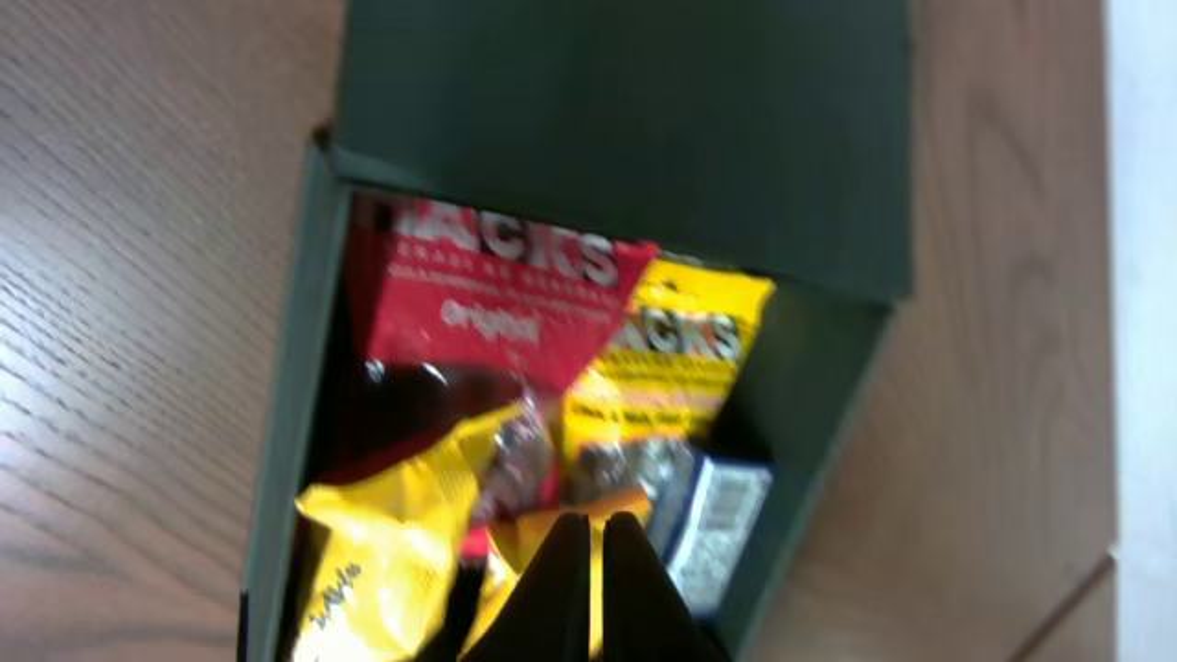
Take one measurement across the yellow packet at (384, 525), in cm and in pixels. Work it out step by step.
Physical size ≈ 4.5 cm
Endpoints: (300, 495), (459, 553)
Size in the image = √((459 − 300)² + (553 − 495)²) = 169 px
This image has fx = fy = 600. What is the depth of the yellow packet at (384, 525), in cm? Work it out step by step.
Depth = focal length × physical size ÷ size in the image = 600 × 4.5 ÷ 169 = 16.0 cm
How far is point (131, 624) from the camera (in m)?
0.221
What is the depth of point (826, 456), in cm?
24.0
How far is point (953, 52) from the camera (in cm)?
28.6
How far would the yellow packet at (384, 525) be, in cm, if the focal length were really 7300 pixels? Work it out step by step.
Depth = focal length × physical size ÷ size in the image = 7300 × 4.5 ÷ 169 = 194.4 cm
